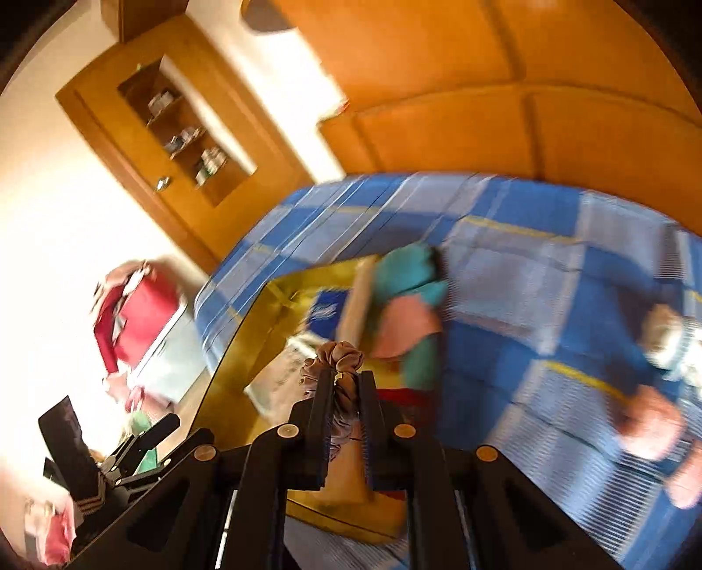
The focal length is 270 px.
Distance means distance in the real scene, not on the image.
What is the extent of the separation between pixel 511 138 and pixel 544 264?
24.0cm

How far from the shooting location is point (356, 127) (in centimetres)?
52.5

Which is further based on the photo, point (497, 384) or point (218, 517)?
point (497, 384)

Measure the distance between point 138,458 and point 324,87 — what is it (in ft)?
4.854

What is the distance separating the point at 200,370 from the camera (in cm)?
142.2

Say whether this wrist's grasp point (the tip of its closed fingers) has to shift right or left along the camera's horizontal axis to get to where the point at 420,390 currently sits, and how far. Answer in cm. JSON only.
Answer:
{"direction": "right", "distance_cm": 5.9}

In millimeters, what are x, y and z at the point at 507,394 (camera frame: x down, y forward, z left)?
(71, 181, -131)

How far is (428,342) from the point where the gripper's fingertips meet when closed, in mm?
108

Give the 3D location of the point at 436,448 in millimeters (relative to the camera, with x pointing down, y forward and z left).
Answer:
(41, 67, -26)

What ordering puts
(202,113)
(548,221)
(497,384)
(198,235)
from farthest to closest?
(202,113) > (198,235) > (548,221) > (497,384)

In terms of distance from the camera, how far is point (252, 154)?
151.2 cm

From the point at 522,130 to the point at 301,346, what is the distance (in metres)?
0.453

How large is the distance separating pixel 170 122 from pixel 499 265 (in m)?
2.799

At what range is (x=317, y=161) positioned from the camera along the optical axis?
5.303 ft

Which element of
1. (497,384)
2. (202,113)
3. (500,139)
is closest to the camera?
(497,384)

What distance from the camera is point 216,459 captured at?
62mm

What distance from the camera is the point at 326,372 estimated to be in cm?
11.6

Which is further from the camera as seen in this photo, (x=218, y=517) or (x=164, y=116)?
(x=164, y=116)

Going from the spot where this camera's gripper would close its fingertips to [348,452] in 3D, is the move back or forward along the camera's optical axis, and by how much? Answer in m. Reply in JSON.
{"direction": "forward", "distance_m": 0.072}

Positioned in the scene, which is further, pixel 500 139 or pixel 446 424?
pixel 500 139

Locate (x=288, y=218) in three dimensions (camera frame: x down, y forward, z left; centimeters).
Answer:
(-23.4, 68.1, 14.9)

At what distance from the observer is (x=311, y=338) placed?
301mm

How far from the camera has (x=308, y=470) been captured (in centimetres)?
6.5

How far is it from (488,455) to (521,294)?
0.219m

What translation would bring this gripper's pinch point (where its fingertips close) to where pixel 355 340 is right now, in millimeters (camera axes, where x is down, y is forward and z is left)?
(-5, 119, -8)

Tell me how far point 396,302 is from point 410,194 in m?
0.289

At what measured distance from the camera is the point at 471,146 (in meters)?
0.377
